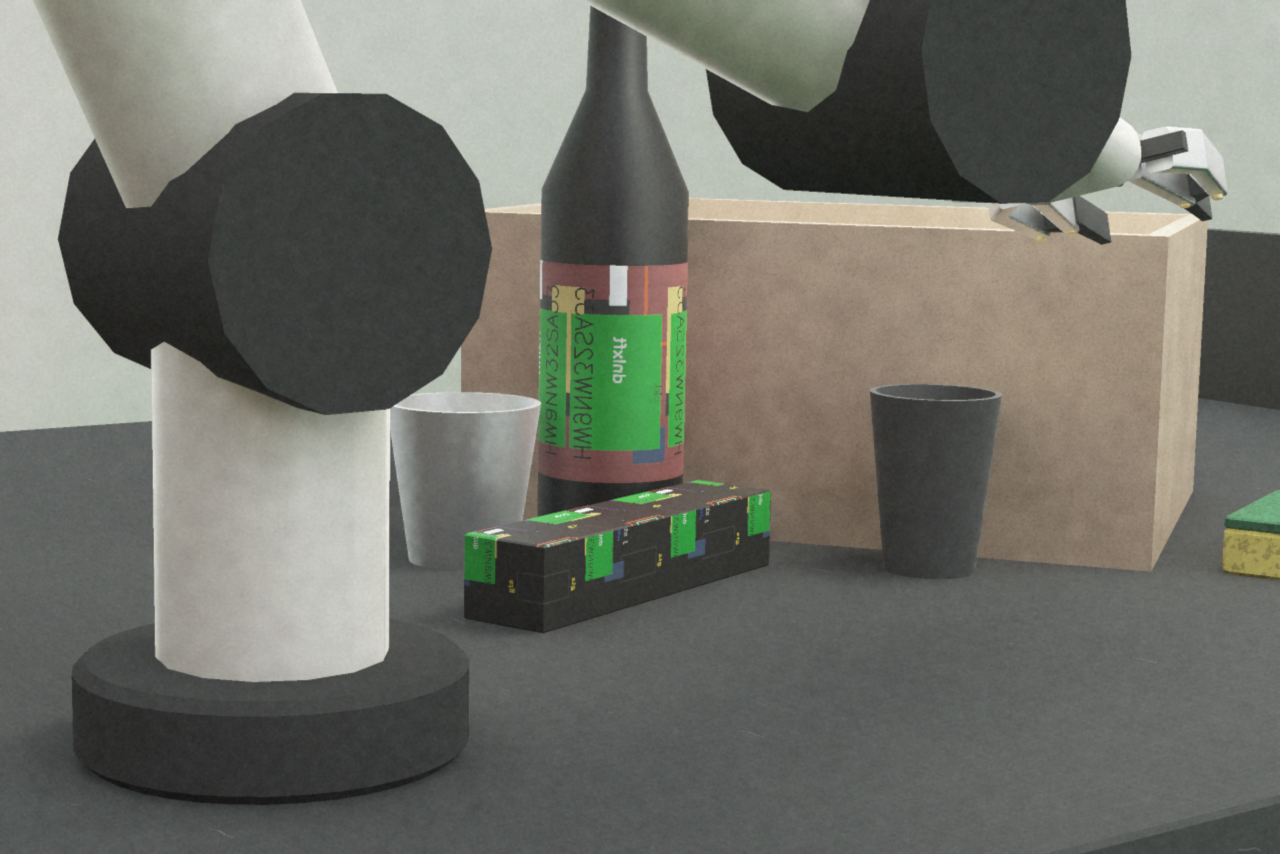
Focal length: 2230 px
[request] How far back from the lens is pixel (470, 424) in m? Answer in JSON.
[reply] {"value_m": 1.085}
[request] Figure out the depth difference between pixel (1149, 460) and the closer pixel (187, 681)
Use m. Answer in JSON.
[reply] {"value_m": 0.376}
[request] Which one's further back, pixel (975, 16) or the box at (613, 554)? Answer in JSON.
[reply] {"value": "box at (613, 554)"}
